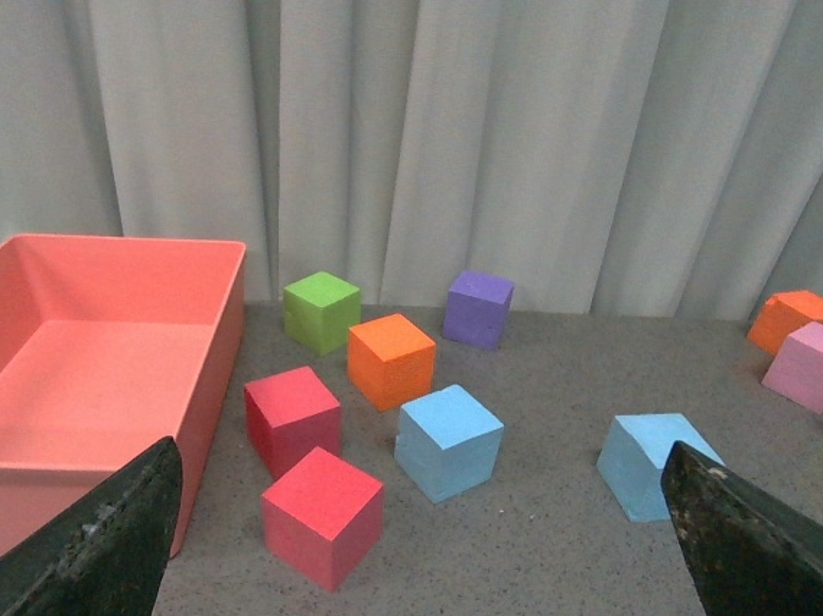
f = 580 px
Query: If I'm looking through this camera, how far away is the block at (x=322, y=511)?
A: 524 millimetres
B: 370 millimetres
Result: B
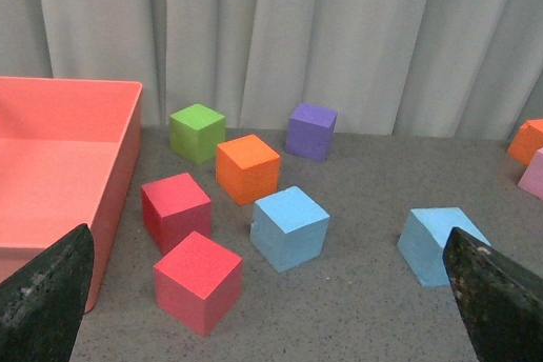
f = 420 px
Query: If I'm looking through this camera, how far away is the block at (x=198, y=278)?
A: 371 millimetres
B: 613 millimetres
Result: A
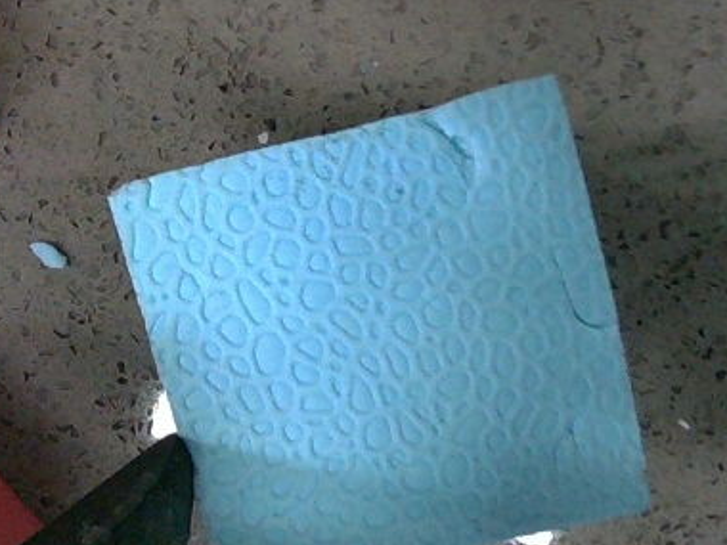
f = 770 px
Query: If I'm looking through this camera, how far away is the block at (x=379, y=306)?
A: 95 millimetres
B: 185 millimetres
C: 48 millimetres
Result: A
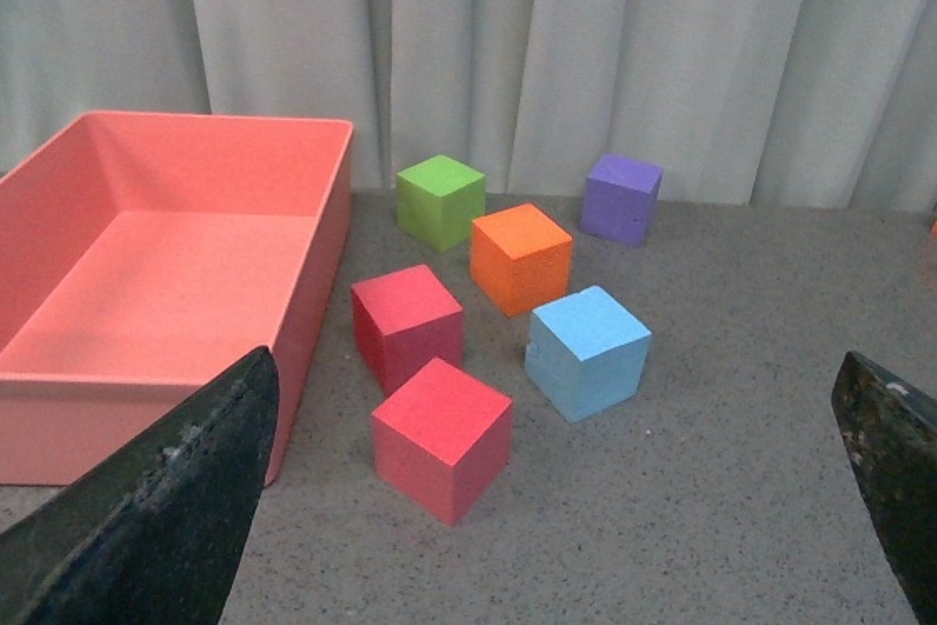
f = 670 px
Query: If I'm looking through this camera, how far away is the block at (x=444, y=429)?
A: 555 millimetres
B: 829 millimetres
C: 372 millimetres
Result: C
